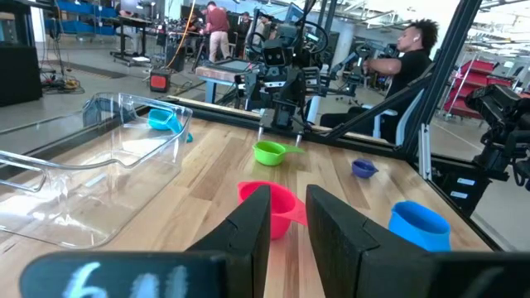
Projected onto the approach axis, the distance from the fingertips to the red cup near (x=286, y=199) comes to 23.2 cm.
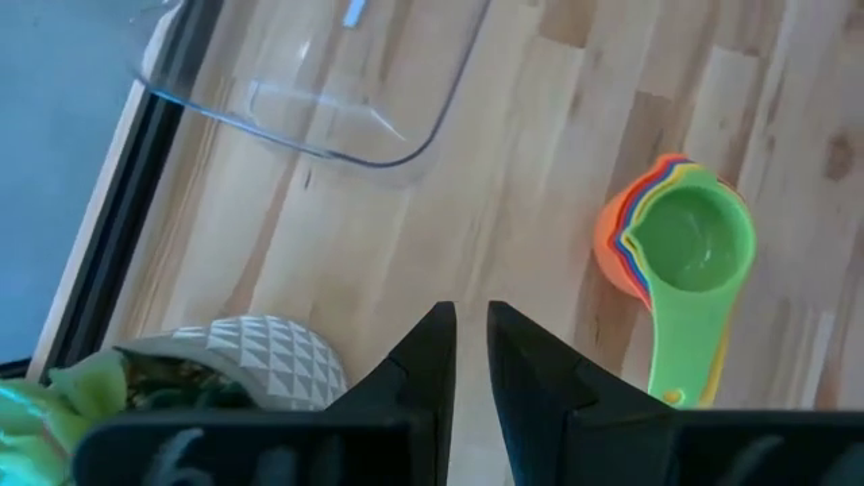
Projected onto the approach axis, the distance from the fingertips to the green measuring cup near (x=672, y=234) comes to 15.3 cm.
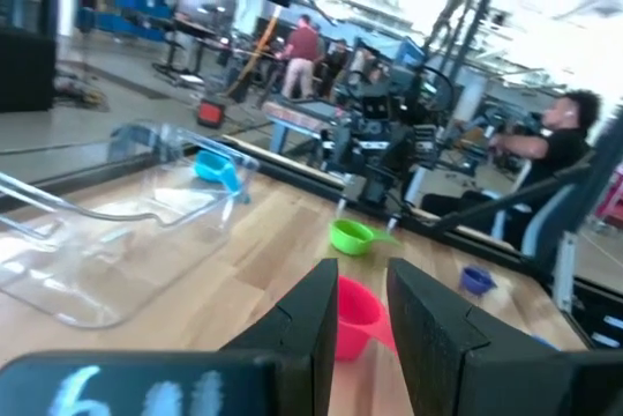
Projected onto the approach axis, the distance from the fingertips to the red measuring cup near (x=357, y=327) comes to 17.4 cm.
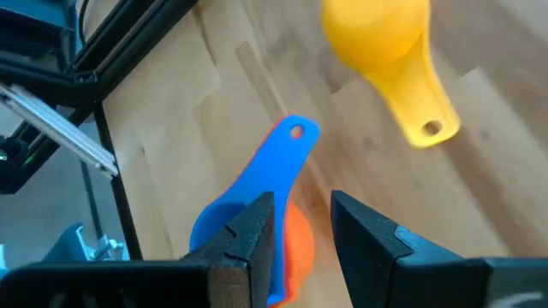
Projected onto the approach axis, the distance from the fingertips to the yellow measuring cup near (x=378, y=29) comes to 9.4 cm.
